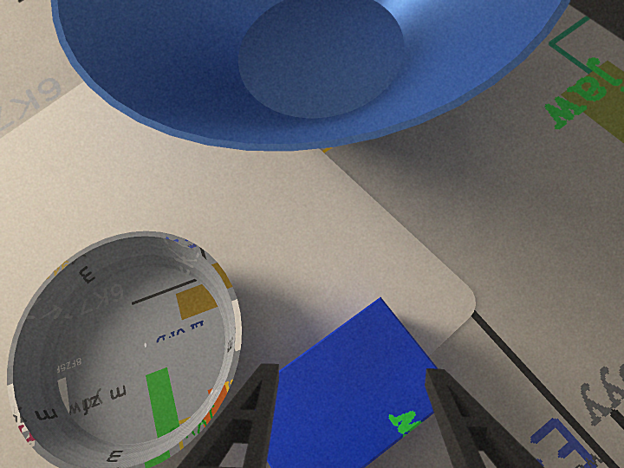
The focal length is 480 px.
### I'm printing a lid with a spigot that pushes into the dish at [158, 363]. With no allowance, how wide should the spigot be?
around 3.7 inches

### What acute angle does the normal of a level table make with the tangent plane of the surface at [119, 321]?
around 90 degrees

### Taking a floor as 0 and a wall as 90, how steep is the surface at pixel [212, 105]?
around 48 degrees

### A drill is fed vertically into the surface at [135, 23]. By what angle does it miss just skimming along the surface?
around 42 degrees

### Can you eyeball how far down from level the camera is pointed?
around 65 degrees

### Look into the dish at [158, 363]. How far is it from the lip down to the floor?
around 0.6 inches

